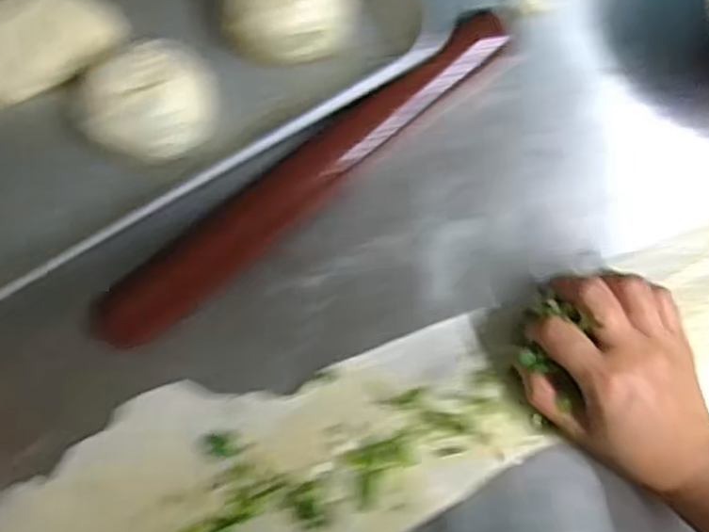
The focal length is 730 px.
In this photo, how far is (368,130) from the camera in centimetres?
47.3

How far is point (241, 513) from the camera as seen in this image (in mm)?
462

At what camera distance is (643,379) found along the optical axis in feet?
1.360

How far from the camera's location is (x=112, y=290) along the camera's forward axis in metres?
0.469

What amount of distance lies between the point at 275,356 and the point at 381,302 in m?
0.077

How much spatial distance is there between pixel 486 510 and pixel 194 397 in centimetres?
19.8

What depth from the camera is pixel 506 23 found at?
0.486 metres

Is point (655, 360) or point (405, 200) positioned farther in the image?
point (405, 200)

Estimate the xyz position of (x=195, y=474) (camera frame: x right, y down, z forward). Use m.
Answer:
(-0.103, 0.134, 0.468)

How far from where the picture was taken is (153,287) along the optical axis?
47.3 cm

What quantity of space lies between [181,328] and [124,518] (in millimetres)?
128

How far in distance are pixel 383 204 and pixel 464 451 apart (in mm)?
164

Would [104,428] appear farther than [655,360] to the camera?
Yes

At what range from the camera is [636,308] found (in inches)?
16.73

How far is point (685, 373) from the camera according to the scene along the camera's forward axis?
435 millimetres

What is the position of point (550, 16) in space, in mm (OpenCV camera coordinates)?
(128, -163, 483)

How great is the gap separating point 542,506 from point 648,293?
0.145 meters

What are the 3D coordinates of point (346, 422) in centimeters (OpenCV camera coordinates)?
(-0.6, 9.9, 46.7)

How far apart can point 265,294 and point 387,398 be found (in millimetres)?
103

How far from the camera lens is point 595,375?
0.413 m
